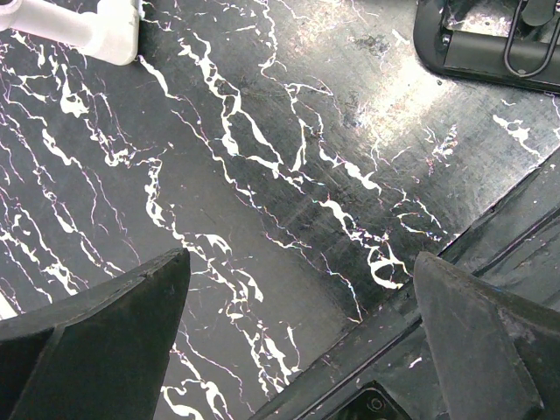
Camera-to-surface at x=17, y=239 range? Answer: about 46.3 centimetres
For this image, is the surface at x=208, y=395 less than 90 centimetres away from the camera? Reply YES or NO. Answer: YES
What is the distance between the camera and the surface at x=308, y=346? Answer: about 32.4 centimetres
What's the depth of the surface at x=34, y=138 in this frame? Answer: about 43.3 centimetres
